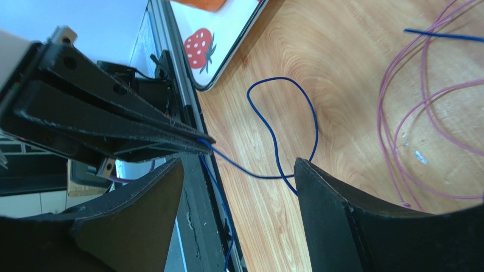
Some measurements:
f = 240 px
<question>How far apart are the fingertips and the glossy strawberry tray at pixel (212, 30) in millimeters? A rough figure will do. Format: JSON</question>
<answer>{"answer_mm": 250}</answer>
